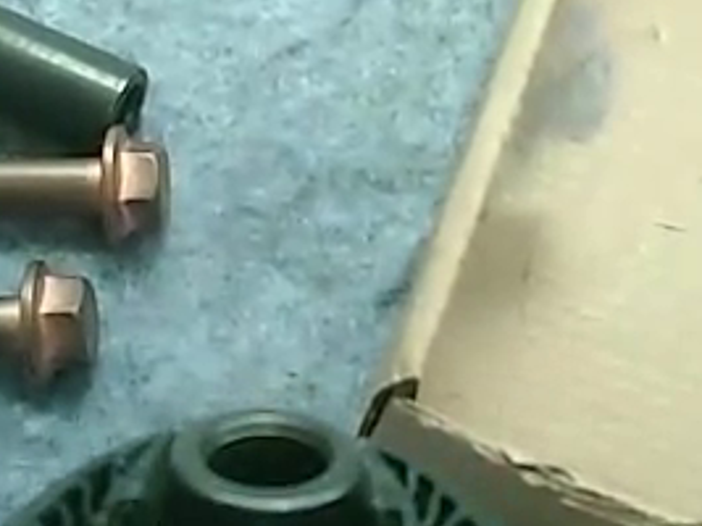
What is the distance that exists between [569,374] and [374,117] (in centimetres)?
5.9

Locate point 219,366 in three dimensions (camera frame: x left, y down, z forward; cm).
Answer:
(2.2, 1.7, 19.7)

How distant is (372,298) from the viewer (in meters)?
0.205

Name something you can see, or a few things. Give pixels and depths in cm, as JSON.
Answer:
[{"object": "cardboard box", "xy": [692, 524], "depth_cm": 14.5}]

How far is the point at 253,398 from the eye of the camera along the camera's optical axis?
19.6cm

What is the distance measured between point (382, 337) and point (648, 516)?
0.067 m

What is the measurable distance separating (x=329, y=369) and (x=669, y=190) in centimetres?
7.1

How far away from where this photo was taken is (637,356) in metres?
0.203

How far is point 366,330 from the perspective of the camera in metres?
0.202

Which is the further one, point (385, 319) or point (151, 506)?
point (385, 319)

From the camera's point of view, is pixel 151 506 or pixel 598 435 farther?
pixel 598 435

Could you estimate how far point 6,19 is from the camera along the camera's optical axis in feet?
0.661

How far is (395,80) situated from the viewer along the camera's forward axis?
22.2 centimetres

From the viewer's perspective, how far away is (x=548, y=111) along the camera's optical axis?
220mm

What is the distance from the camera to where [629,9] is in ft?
0.756

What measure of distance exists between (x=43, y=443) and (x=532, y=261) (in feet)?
0.289

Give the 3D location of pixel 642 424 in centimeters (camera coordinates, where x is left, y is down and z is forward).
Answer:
(-4.9, 2.7, 19.9)
